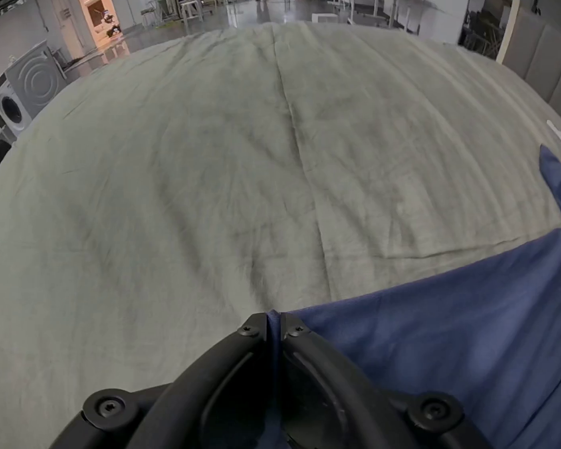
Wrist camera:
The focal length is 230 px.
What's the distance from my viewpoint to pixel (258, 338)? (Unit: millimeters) It's roughly 86 millimeters from the lens.
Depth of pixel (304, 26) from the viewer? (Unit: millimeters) Roughly 483 millimeters.
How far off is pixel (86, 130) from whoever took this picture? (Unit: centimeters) I'd say 26.5 centimeters.
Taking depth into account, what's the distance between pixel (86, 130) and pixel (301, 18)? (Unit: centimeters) Approximately 378.2 centimeters.
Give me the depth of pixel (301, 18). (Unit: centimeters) 250.3 centimeters, roughly.
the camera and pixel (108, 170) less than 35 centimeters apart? yes
